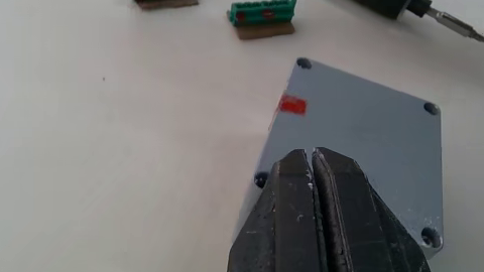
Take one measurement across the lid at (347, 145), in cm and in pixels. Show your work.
Physical size ~ 7.5 cm
Opposite edges: (273, 114), (442, 185)
Apparent size = sqrt((442 - 273)**2 + (185 - 114)**2) = 183 px
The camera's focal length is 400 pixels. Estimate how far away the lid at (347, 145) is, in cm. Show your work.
Depth = focal length * physical size / apparent size = 400 * 7.5 / 183 = 16.4 cm
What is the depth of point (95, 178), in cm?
18.7
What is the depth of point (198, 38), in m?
0.262
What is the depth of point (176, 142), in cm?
21.0
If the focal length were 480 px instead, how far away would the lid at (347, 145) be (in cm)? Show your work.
Depth = focal length * physical size / apparent size = 480 * 7.5 / 183 = 19.7 cm
